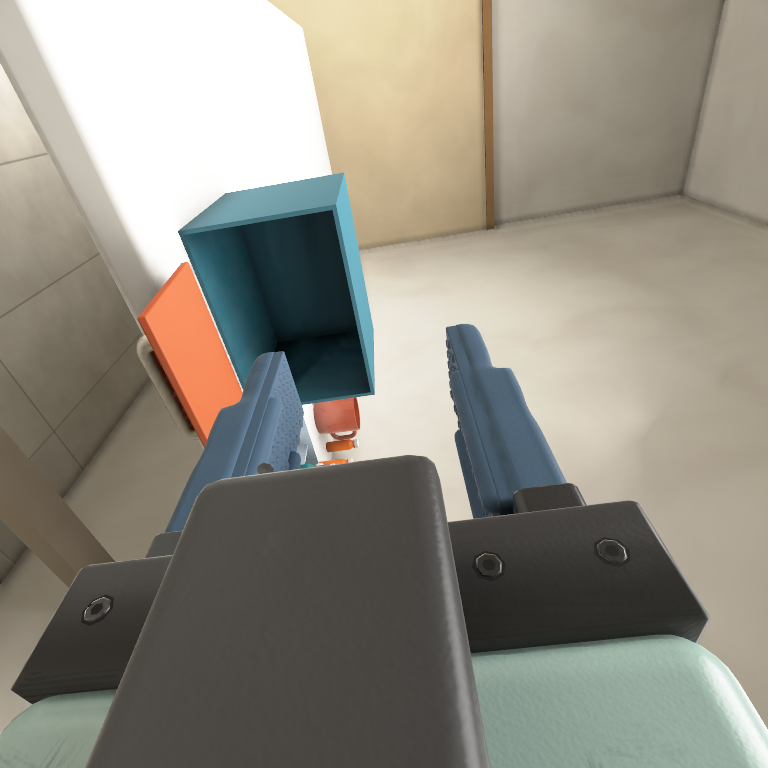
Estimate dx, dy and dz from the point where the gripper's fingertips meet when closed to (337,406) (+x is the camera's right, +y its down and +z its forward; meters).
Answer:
(-0.102, 0.056, 0.855)

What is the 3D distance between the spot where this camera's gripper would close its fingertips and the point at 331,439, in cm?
104.8

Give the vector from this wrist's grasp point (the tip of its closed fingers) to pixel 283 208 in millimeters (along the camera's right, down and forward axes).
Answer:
(-110, -196, 348)

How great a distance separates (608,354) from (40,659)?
4.831ft

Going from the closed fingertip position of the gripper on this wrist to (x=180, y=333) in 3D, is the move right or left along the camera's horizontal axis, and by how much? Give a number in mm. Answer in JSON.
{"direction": "left", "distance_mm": 175}

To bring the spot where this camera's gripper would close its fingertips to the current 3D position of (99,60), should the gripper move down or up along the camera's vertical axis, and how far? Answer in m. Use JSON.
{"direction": "up", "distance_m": 0.284}

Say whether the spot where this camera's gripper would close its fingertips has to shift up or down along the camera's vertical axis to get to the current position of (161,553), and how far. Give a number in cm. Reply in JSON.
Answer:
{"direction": "down", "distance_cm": 3.7}

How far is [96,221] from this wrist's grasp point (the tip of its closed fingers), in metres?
0.391

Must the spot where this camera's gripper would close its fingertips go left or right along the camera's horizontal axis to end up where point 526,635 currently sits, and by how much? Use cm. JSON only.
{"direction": "right", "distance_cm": 2.3}

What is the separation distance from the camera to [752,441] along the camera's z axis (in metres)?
0.987

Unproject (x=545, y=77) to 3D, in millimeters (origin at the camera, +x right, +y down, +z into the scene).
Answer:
(781, -1481, 2141)

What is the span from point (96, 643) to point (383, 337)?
159.0 cm

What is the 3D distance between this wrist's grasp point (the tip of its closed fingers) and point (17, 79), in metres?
0.414

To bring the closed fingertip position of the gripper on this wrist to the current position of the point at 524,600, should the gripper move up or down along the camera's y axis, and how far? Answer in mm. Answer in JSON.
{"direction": "down", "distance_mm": 34}

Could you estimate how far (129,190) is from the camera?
41.2cm

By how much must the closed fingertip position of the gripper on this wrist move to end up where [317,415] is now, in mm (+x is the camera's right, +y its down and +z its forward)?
(-147, 76, 855)

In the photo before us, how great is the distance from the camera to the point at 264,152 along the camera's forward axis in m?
0.917

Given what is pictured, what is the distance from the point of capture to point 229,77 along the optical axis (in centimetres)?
75.7

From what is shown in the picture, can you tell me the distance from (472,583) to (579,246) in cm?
230.0

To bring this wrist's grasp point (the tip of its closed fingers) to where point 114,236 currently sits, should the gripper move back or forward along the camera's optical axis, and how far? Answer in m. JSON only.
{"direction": "forward", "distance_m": 0.260}
